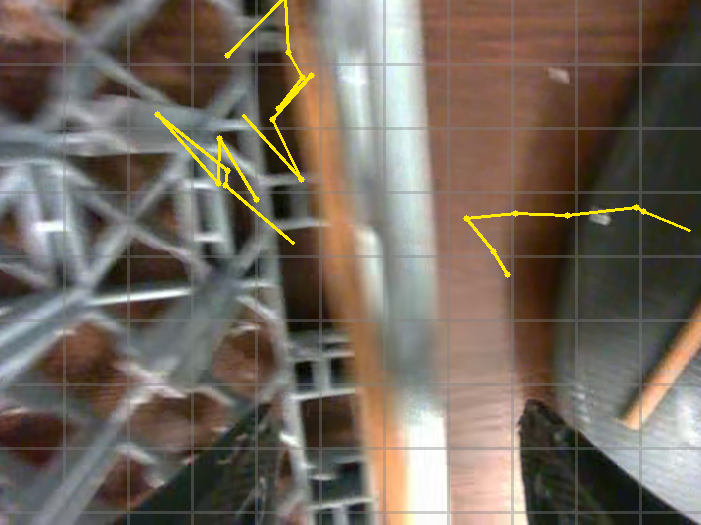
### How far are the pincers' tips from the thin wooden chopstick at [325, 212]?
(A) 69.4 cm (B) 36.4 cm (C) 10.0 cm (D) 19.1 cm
C

